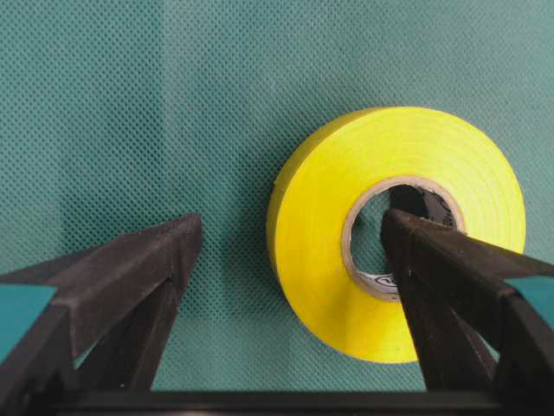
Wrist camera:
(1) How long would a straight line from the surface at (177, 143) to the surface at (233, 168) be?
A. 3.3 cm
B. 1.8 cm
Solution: B
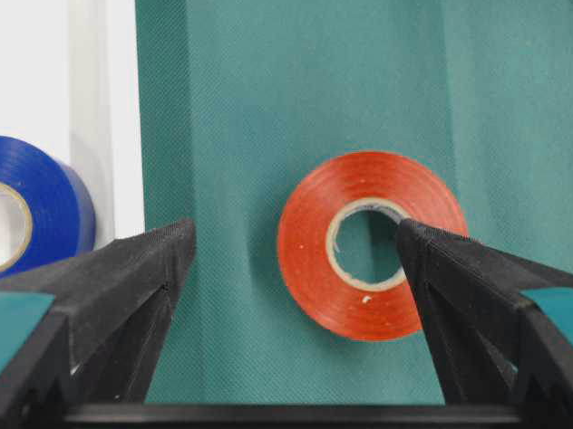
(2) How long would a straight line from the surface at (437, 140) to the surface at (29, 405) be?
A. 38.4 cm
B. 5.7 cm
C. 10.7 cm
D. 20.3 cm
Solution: D
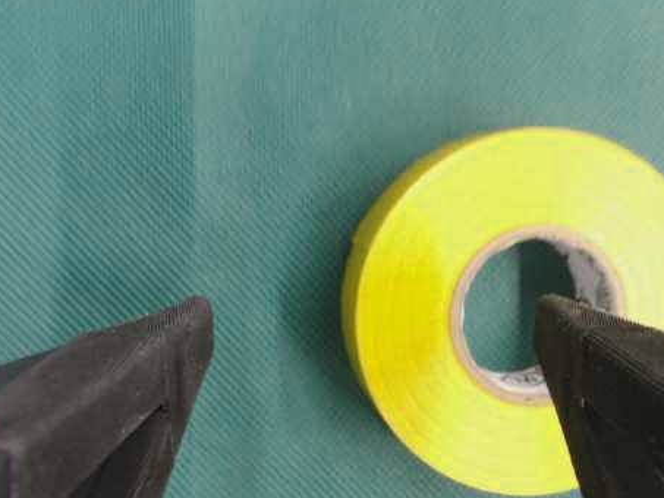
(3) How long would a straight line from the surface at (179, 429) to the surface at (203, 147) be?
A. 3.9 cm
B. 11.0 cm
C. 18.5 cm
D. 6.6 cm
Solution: D
